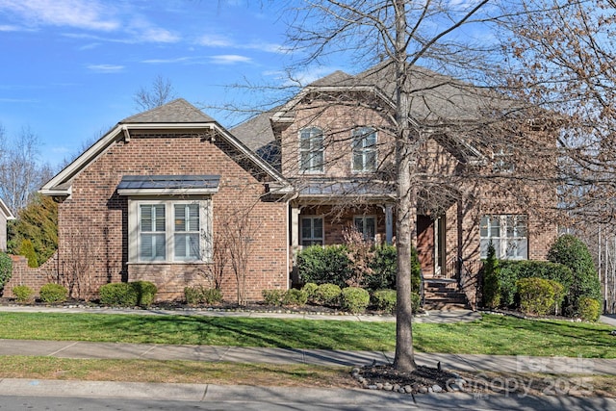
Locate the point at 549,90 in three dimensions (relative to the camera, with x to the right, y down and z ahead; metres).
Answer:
(4.50, -2.14, 10.73)

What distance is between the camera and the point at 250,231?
16.9 meters

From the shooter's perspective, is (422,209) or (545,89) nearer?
(545,89)

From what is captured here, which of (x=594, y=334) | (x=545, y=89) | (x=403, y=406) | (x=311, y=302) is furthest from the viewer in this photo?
(x=311, y=302)

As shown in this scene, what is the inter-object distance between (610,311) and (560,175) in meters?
28.8

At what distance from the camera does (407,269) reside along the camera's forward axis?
29.5 ft

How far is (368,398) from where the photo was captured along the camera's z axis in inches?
310

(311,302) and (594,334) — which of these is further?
(311,302)

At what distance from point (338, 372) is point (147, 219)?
9562 mm

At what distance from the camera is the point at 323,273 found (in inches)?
679

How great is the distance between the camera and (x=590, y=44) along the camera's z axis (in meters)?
11.0

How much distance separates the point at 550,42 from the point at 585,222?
3876 mm

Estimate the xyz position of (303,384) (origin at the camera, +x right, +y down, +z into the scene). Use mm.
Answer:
(-62, 2561, 8227)

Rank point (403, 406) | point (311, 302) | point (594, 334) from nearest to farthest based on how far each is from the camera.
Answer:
point (403, 406) → point (594, 334) → point (311, 302)

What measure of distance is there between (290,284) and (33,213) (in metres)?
16.0

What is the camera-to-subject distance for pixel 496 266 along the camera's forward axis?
17.5 metres

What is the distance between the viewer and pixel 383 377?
8.61m

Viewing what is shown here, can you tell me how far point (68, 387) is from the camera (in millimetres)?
7863

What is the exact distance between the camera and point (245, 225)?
16.8 m

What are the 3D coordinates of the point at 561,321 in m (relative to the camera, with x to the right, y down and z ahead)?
(7.06, 3.22, 16.02)

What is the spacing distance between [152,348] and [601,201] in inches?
350

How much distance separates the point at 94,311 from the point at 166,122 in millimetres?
5696

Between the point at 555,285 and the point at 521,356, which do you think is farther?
the point at 555,285
